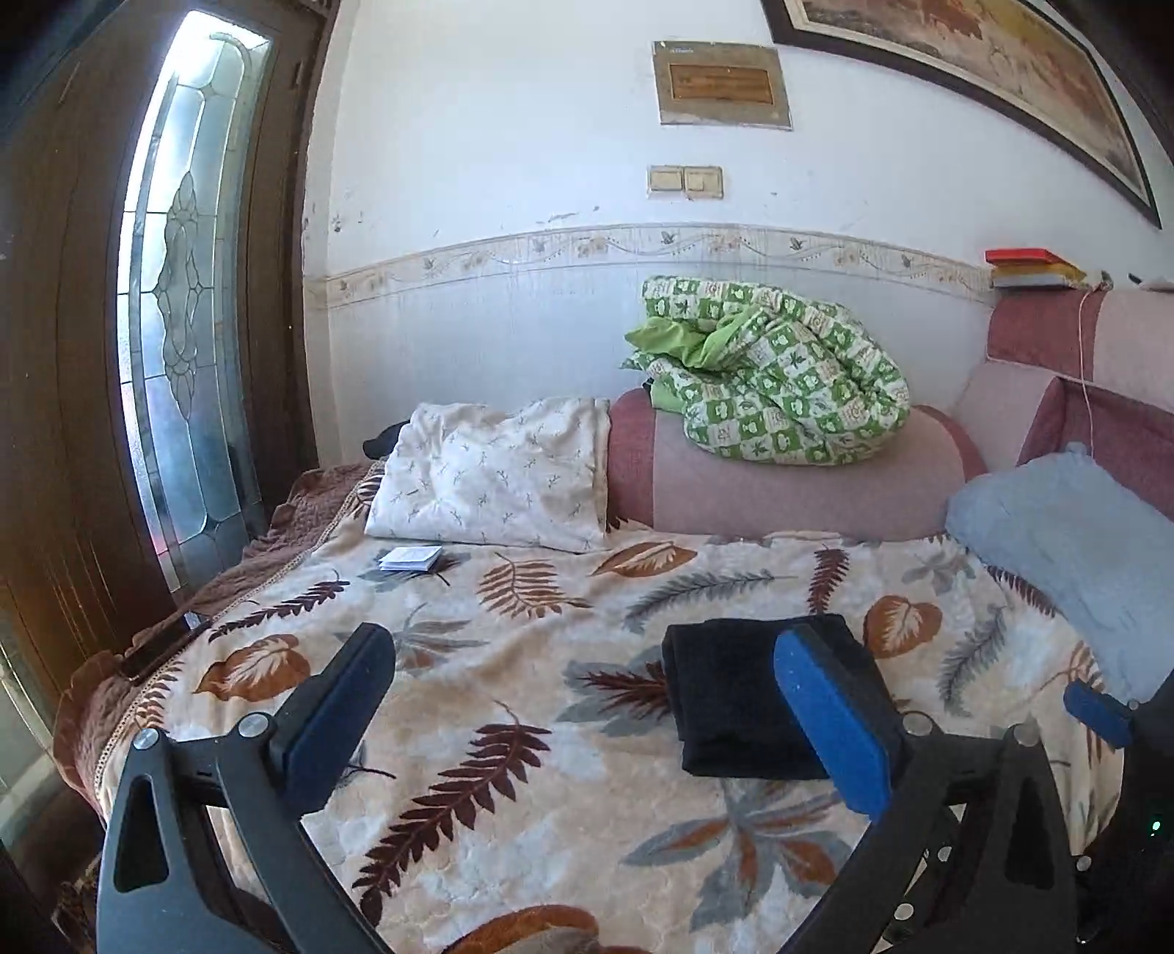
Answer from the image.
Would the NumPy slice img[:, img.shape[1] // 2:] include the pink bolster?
yes

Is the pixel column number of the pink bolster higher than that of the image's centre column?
yes

